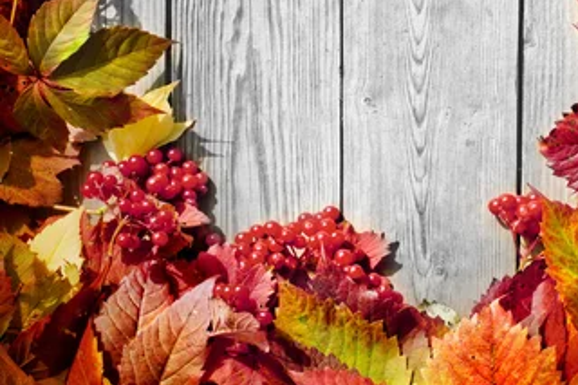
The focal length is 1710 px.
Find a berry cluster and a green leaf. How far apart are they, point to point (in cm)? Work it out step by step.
Berry cluster: pixel (309, 250), depth ≈ 94.0 cm
Green leaf: pixel (342, 337), depth ≈ 88.5 cm
Offset across the image ≈ 4.3 cm
Depth offset = 94.0 - 88.5 = 5.5 cm
Straight-line distance = √(offset across the image² + depth offset²) = √(4.3² + 5.5²) = 7.0 cm
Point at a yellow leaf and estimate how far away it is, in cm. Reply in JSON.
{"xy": [147, 127], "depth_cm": 95.8}
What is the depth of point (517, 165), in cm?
94.7
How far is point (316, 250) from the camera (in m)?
0.941
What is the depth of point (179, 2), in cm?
97.2
